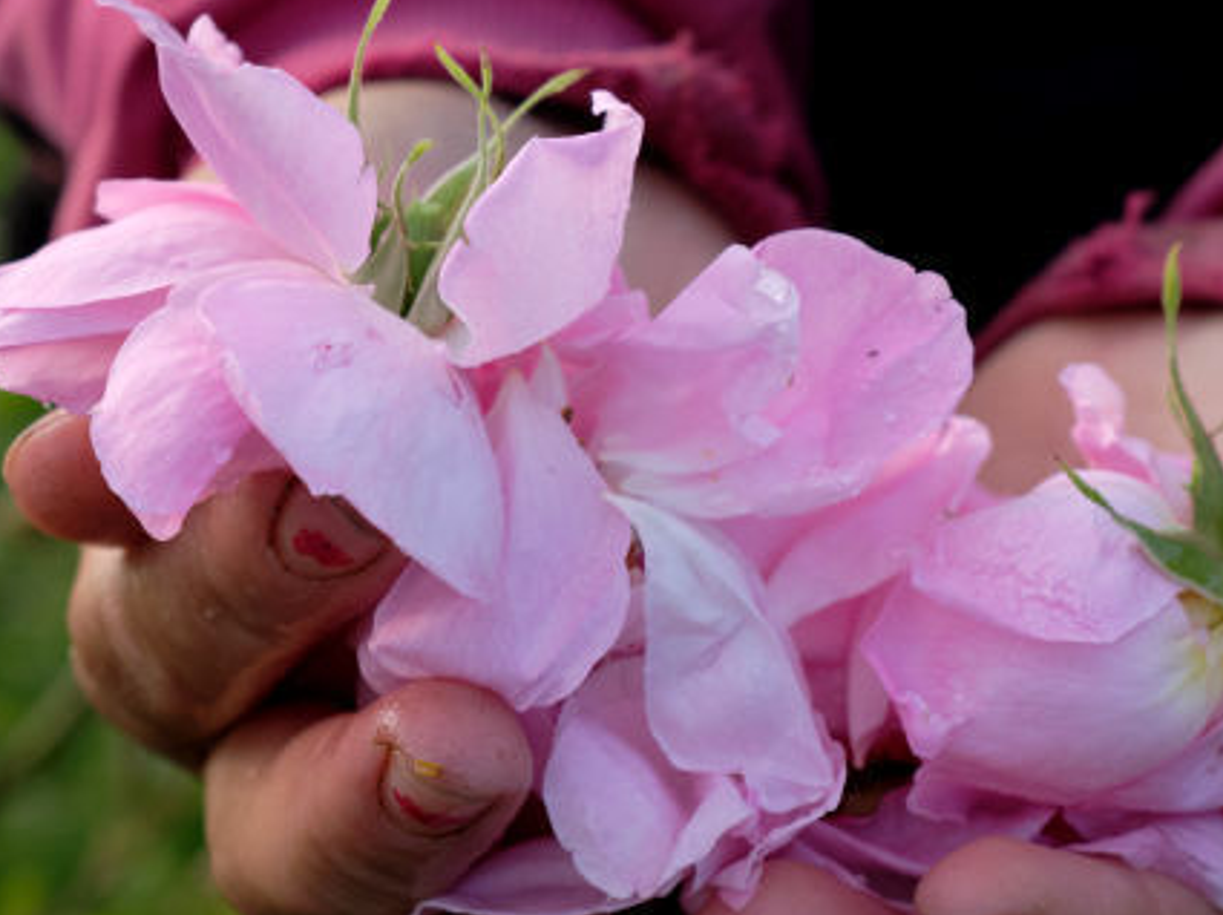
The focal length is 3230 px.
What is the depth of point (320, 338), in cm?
33.5
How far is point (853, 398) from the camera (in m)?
0.364
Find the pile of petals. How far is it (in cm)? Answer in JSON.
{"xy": [706, 519], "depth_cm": 36.2}
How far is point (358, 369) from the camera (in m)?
0.334
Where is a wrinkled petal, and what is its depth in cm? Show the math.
Location: (778, 378)
Endpoints: (591, 450), (962, 312)
Size in the image = √((962 - 591)² + (450 - 312)²) = 396 px
Real size ≈ 4.4 cm
Depth = focal length · real size / size in the image = 3230 · 4.4 / 396 = 35.9 cm
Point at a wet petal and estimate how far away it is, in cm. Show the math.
Location: (1043, 697)
Endpoints: (876, 680), (1215, 712)
Size in the image = √((1215 - 876)² + (712 - 680)²) = 341 px
Real size ≈ 3.8 cm
Depth = focal length · real size / size in the image = 3230 · 3.8 / 341 = 36.0 cm
